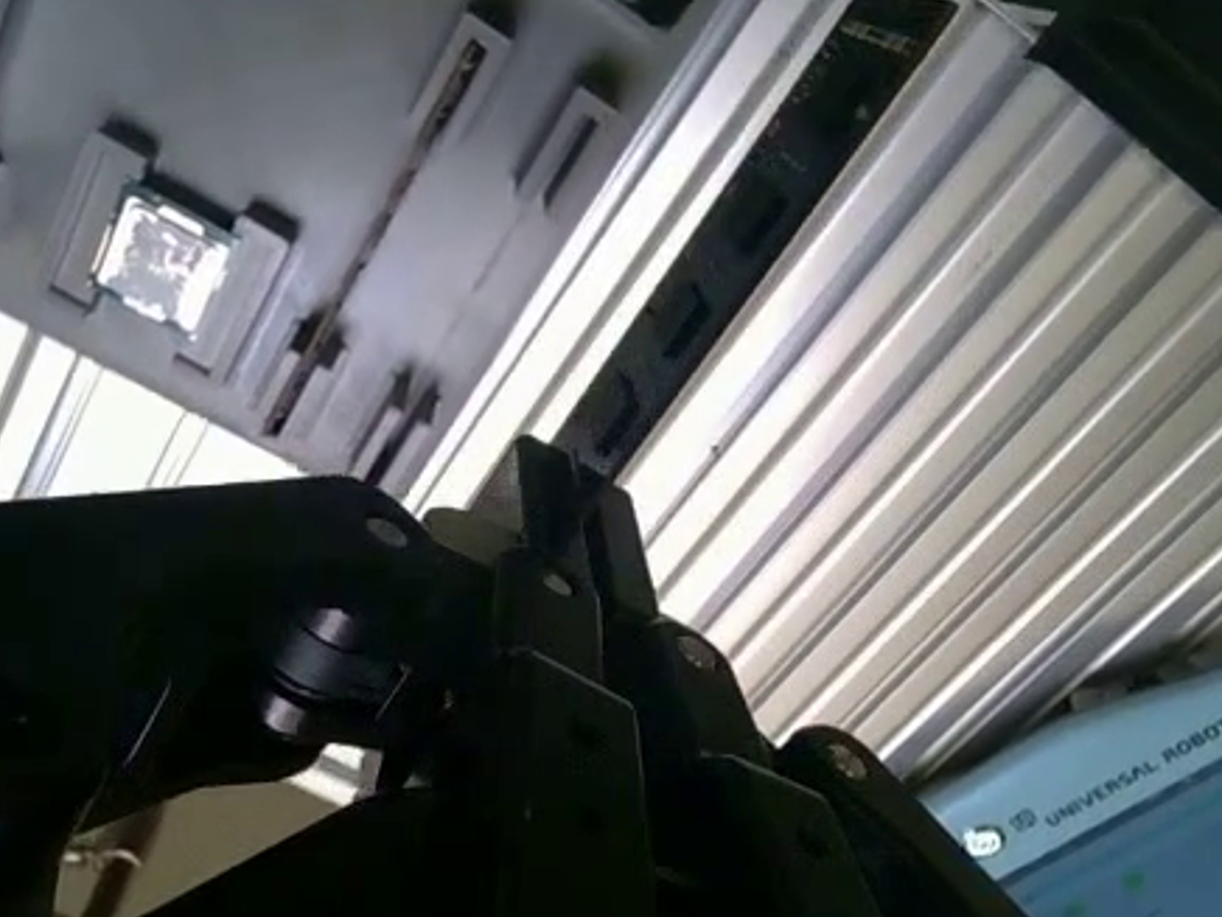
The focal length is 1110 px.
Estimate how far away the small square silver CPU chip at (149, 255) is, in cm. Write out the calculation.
True size ≈ 3.6 cm
Edges: (106, 234), (216, 289)
Size in the image = √((216 − 106)² + (289 − 234)²) = 123 px
Depth = focal length × true size / size in the image = 1110 × 3.6 / 123 = 32.5 cm
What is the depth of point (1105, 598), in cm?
41.1
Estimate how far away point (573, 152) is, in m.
0.312
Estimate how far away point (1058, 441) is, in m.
0.380
